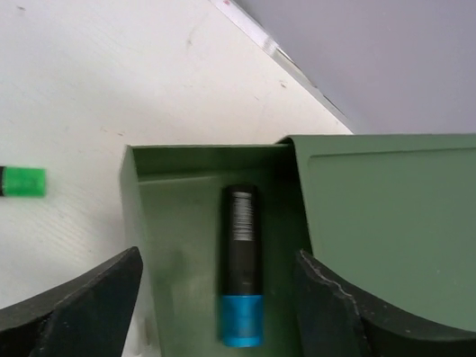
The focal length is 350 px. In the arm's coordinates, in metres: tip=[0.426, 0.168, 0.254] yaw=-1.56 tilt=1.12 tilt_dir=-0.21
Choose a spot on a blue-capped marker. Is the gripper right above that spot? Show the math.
Blue-capped marker: pixel (243, 274)
Where the gripper would land: (167, 265)
Gap right in the picture ≈ 0.049 m
Gap up in the picture ≈ -0.006 m
Picture right, in the arm's axes = (cos(yaw), sin(yaw)) = (cos(-1.56), sin(-1.56)) = (0.011, -1.000)
Picture up, in the arm's axes = (-sin(yaw), cos(yaw)) = (1.000, 0.011)
Move = gap right · picture right + gap up · picture up = 0.049 · (0.011, -1.000) + (-0.006) · (1.000, 0.011) = (-0.005, -0.049) m
New position = tip + move = (0.426, 0.168) + (-0.005, -0.049) = (0.421, 0.119) m
Length of the move = √((-0.005)² + (-0.049)²) = 0.049 m
Lined up (within 0.02 m)? 0.049 ≥ 0.02, so no
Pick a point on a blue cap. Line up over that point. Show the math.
Blue cap: pixel (241, 310)
Where the gripper would land: (167, 265)
Gap right in the picture ≈ 0.048 m
Gap up in the picture ≈ -0.029 m
Picture right, in the arm's axes = (cos(yaw), sin(yaw)) = (cos(-1.56), sin(-1.56)) = (0.011, -1.000)
Picture up, in the arm's axes = (-sin(yaw), cos(yaw)) = (1.000, 0.011)
Move = gap right · picture right + gap up · picture up = 0.048 · (0.011, -1.000) + (-0.029) · (1.000, 0.011) = (-0.028, -0.048) m
New position = tip + move = (0.426, 0.168) + (-0.028, -0.048) = (0.398, 0.120) m
Length of the move = √((-0.028)² + (-0.048)²) = 0.056 m
Lined up already (within 0.02 m)? 0.056 ≥ 0.02, so no
